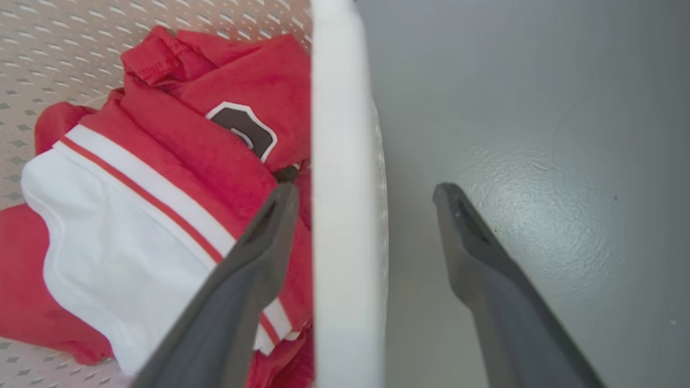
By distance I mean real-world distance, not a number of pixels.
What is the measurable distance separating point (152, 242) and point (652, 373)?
263mm

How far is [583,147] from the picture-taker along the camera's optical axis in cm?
20.2

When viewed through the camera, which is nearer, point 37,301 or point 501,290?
point 501,290

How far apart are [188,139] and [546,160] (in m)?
0.194

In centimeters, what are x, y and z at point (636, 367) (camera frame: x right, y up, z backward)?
(15.8, -9.4, -19.5)

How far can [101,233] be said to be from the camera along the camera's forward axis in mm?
168

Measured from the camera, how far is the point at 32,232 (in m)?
0.194

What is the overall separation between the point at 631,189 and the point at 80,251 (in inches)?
11.24

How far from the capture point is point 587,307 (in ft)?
0.661

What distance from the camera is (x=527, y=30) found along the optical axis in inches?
8.21

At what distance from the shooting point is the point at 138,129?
165 mm

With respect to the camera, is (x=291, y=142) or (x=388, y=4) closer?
(x=291, y=142)

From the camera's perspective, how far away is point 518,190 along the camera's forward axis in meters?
0.212

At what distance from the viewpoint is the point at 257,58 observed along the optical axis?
0.520ft

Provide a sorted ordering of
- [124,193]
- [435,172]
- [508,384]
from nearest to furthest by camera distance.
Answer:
[508,384]
[124,193]
[435,172]

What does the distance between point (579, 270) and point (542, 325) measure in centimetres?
16.9

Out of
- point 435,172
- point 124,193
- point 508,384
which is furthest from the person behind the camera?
point 435,172

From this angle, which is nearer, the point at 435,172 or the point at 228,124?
the point at 228,124

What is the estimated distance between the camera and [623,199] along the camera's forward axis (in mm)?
197

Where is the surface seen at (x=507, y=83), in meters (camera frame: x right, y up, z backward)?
(0.099, 0.067, -0.214)

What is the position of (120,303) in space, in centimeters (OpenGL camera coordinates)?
(-10.5, -5.1, -17.4)

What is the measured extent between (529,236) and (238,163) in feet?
0.547

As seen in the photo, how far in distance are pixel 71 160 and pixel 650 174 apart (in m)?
0.298
